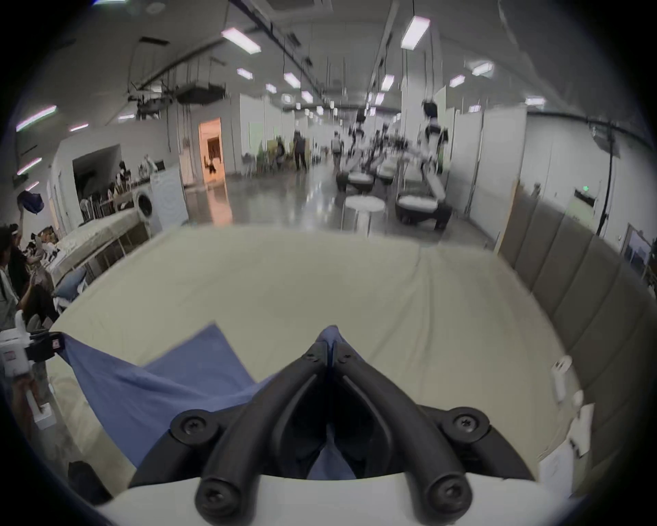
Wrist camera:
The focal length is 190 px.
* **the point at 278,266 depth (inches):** 25.3
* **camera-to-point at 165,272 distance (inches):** 23.0
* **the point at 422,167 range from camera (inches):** 78.3
